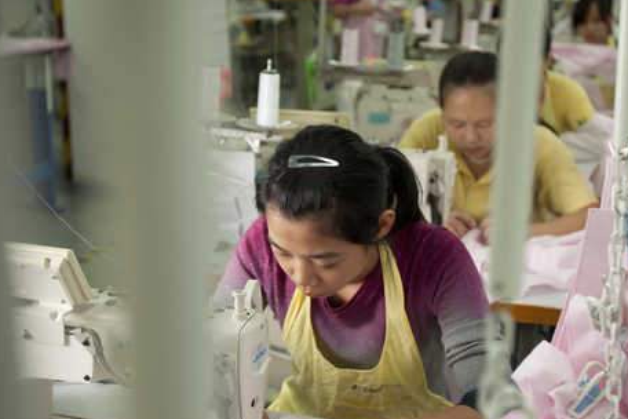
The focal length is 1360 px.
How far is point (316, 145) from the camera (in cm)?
237.5
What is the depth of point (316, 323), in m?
2.465
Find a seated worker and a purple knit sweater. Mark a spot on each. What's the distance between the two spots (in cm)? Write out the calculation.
Seated worker: at (362, 305), depth ≈ 242.6 cm
Purple knit sweater: at (365, 313), depth ≈ 243.3 cm
Offset in the image plane ≈ 1.6 cm
Depth offset = 243.3 - 242.6 = 0.7 cm
Straight-line distance = √(offset in the image plane² + depth offset²) = √(1.6² + 0.7²) = 1.7 cm
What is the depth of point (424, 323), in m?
2.449
